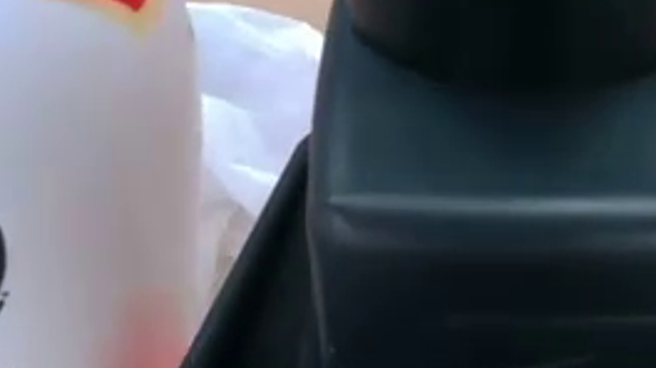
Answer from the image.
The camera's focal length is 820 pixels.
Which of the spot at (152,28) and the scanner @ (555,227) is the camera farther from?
The spot at (152,28)
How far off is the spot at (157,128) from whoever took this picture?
Roughly 12.6 cm
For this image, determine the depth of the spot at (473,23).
Roughly 5.9 cm
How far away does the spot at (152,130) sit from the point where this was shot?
Roughly 12.5 cm
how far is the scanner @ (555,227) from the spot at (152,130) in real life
Roughly 8.5 cm
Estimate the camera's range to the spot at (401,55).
Roughly 6.5 cm
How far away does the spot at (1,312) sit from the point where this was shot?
Roughly 12.1 cm
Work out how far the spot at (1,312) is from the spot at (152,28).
Roughly 4.6 cm
